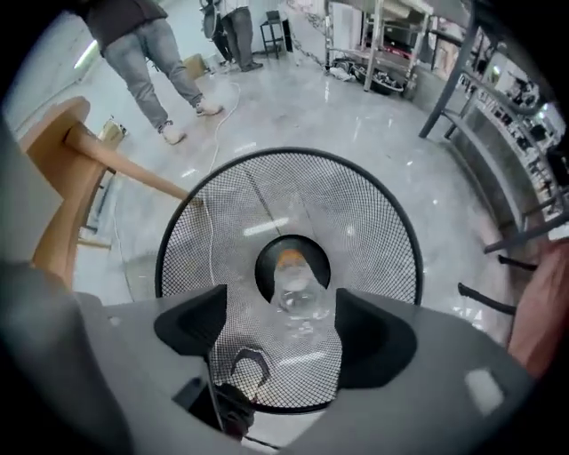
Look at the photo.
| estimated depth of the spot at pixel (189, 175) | 21 in |
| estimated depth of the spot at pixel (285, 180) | 18 in |
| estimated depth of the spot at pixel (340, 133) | 19 in |
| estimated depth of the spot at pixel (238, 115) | 25 in |
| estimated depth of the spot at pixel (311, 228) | 15 in |
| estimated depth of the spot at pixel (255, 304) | 13 in |
